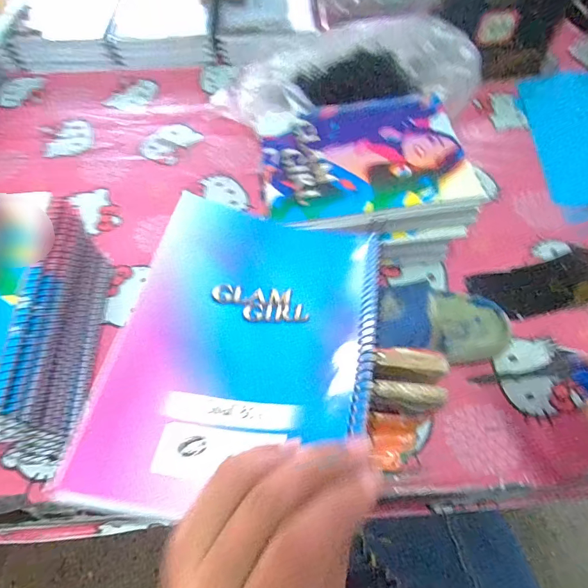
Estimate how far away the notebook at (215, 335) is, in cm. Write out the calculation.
Endpoints: (239, 210), (168, 520)
Physical size ≈ 18.8 cm
Size in pixels = sqrt((239 - 168)^2 + (520 - 210)^2) = 318 px
Focal length ≈ 390 px
Depth = focal length * physical size / size in pixels = 390 * 18.8 / 318 = 23.1 cm
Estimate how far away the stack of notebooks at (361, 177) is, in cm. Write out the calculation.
Endpoints: (262, 191), (488, 192)
Physical size ≈ 24.7 cm
Size in pixels = sqrt((488 - 262)^2 + (192 - 191)^2) = 226 px
Depth = focal length * physical size / size in pixels = 390 * 24.7 / 226 = 42.6 cm
